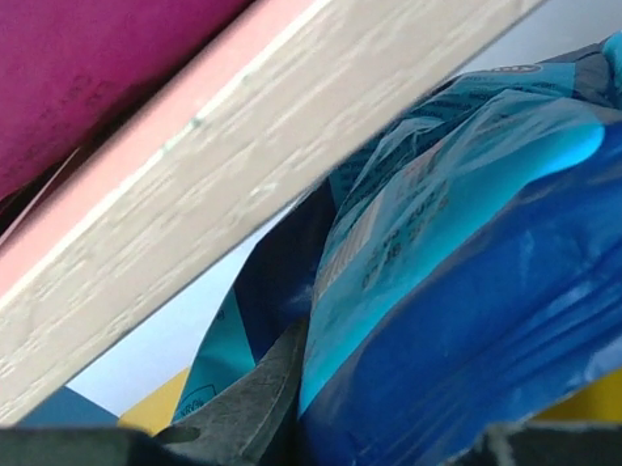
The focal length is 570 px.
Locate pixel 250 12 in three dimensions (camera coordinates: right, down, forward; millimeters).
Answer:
(-7, -26, 69)

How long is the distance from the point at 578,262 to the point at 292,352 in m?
0.07

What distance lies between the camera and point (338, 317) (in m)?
0.09

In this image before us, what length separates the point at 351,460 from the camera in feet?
0.23

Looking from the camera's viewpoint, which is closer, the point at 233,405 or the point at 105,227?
the point at 105,227

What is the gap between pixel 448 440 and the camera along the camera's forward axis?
0.208 ft

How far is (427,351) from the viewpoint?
0.227 feet

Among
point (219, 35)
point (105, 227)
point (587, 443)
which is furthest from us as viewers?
point (219, 35)

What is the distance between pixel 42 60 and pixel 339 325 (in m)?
0.05

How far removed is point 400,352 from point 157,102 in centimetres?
4.5

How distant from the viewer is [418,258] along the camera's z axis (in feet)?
0.26

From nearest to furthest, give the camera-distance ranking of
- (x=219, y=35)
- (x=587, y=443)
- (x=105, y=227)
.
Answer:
(x=587, y=443) → (x=105, y=227) → (x=219, y=35)

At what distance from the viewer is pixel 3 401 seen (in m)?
0.07

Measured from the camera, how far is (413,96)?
4.8 centimetres

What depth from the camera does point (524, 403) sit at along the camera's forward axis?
61mm

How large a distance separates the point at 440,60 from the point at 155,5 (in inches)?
1.58

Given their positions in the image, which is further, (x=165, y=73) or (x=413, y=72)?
(x=165, y=73)

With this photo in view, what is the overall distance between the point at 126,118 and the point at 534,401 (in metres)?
0.07

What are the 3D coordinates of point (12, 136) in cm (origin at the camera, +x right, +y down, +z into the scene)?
(-4.3, -1.4, 8.4)

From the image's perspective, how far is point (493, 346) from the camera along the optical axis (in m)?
0.07

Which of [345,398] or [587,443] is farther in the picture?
[345,398]

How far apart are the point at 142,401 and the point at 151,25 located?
0.32 m

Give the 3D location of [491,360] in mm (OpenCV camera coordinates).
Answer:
(21, 15, 64)
